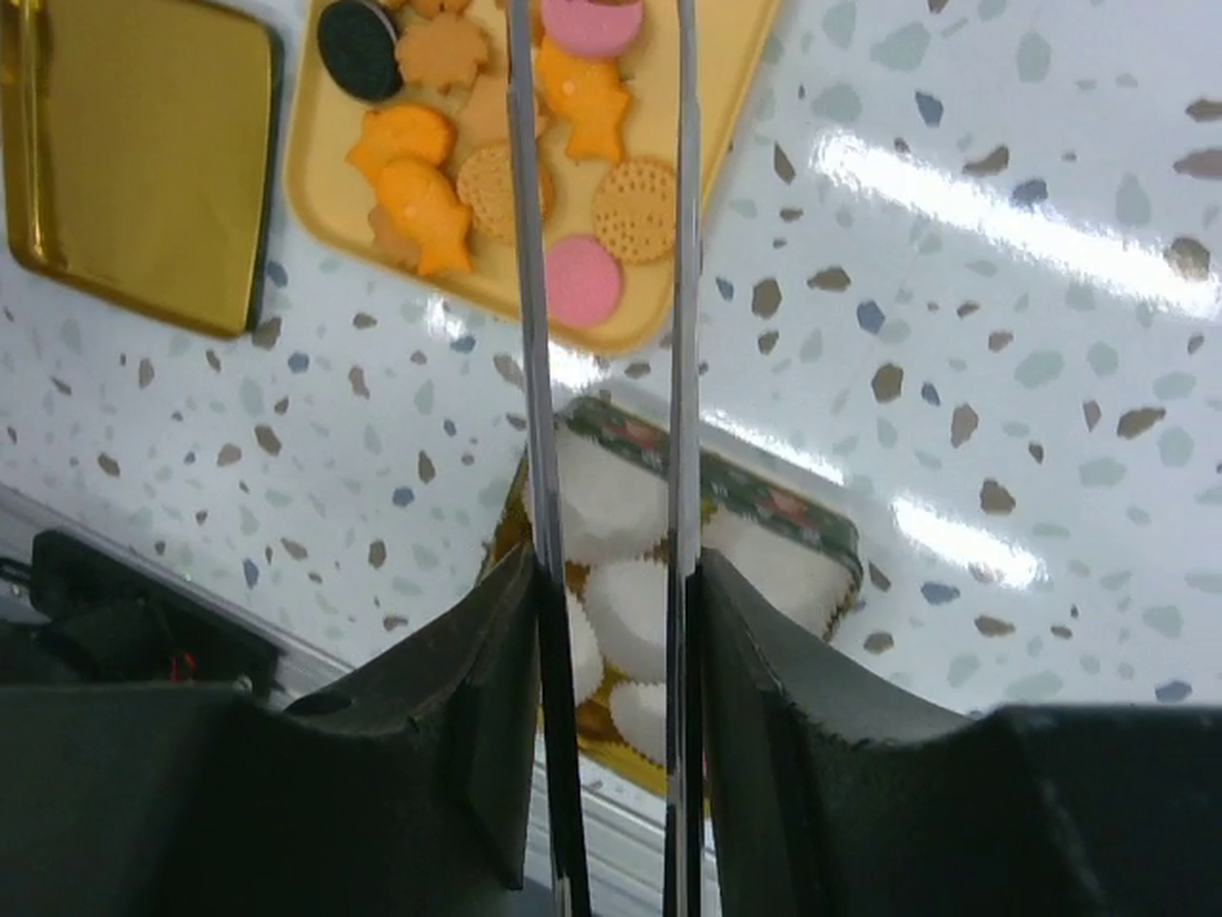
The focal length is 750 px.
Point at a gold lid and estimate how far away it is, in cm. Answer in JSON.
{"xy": [138, 104], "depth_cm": 41.8}
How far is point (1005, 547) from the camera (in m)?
0.370
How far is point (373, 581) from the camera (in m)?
0.476
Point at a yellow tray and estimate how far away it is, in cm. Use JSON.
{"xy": [329, 195], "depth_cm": 40.3}
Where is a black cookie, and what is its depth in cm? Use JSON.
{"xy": [358, 33], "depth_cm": 35.1}
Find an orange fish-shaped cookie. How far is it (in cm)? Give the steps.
Location: (417, 195)
Edge pixels: (398, 160), (460, 272)
Apparent size = √((460 − 398)² + (272 − 160)²) = 128 px
Real size ≈ 5.9 cm
Distance from the camera = focal length × real size / apparent size = 750 × 5.9 / 128 = 34.6 cm
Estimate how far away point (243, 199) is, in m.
0.417
